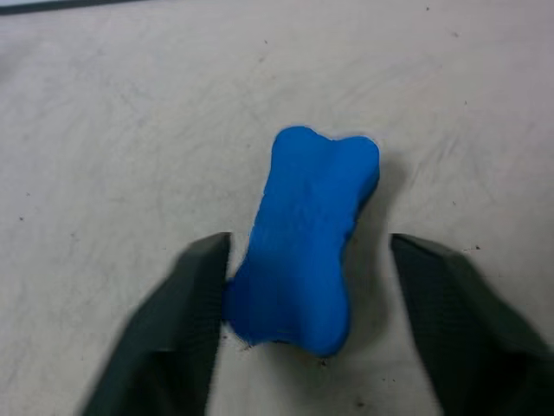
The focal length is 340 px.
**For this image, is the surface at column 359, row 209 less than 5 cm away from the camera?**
nope

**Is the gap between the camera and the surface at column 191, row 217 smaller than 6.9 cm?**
nope

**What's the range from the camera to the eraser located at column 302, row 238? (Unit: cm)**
Roughly 10.0 cm from the viewpoint.

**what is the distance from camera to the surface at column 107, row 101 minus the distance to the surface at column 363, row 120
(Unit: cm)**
Depth difference is 3.1 cm.

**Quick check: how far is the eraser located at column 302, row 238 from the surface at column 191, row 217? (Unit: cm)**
5.4 cm or so.

